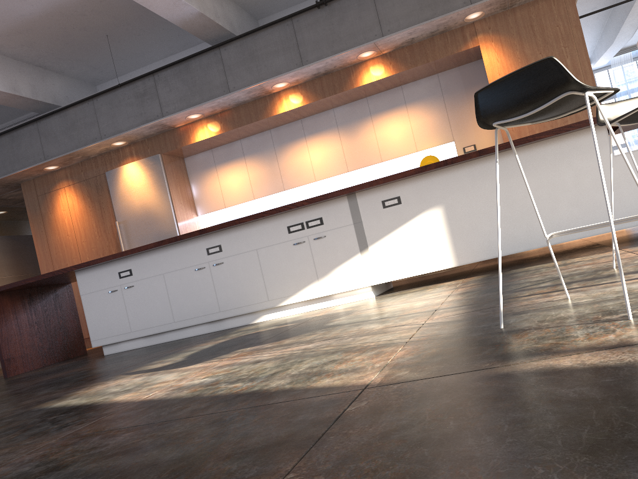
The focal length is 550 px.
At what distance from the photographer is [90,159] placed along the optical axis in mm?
8113

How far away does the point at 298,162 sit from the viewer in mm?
7720

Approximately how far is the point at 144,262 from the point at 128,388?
294cm

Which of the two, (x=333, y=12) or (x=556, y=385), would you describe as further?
(x=333, y=12)

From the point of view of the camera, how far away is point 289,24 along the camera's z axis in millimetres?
6554

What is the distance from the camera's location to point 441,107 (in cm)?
709

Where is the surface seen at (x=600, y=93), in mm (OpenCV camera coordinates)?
(888, -542, 1897)

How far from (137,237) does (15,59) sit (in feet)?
9.12

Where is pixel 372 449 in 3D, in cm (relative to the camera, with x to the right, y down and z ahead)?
(6, 37, 103)

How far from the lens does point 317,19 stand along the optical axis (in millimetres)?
6448

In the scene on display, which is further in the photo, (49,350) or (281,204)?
(281,204)

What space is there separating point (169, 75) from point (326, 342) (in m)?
5.61

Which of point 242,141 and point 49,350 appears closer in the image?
point 49,350

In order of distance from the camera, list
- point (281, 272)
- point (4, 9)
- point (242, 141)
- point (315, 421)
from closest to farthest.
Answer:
point (315, 421) → point (281, 272) → point (4, 9) → point (242, 141)

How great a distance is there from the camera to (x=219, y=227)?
5.02 m

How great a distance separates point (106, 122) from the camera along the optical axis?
24.3ft

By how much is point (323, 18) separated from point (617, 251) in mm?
5608

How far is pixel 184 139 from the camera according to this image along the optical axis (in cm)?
762

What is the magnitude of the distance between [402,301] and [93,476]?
269 centimetres

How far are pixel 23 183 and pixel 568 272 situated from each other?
27.2 ft

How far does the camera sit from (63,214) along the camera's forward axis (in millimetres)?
8315

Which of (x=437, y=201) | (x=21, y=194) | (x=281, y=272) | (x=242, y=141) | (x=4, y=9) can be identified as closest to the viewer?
(x=437, y=201)

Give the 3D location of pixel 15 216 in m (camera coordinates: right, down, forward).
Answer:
(-5.84, -0.63, 9.87)
